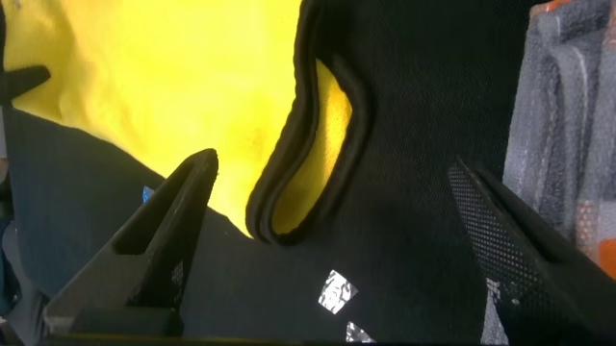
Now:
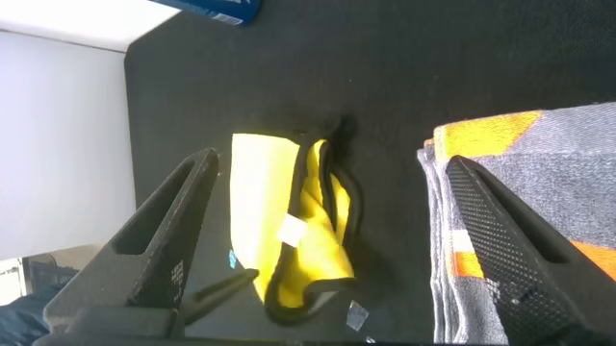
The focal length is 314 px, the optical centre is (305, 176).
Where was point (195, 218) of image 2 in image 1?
on the gripper
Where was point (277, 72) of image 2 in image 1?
out of view
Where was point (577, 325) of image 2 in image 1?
on the gripper
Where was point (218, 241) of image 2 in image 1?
[120, 173]
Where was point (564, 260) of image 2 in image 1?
on the gripper
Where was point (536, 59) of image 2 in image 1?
out of view
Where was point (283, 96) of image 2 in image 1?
out of view
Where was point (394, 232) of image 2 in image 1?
[423, 168]
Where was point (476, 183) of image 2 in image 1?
on the gripper
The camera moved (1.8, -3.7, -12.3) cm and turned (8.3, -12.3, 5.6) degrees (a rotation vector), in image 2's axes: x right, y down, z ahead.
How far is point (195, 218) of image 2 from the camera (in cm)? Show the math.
In image 1: it moves with the camera, so can't triangulate
Estimated depth ≈ 10.3 cm
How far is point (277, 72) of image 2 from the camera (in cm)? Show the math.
In image 1: out of view, so can't triangulate
Estimated depth ≈ 34.8 cm
